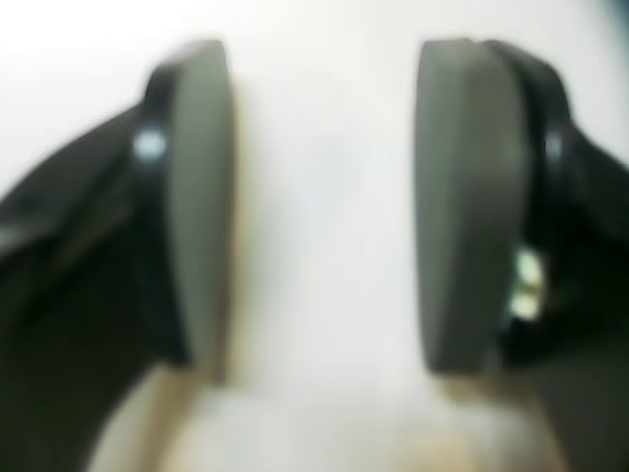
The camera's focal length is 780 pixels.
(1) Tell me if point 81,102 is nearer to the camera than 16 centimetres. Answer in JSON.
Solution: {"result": true}
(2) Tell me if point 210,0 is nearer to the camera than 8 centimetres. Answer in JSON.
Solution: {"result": false}
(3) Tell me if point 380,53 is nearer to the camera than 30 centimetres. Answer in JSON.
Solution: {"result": true}
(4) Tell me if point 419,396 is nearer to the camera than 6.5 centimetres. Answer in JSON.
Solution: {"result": false}
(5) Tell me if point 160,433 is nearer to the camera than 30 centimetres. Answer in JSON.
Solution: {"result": true}
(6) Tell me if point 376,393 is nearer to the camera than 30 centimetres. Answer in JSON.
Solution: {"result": true}
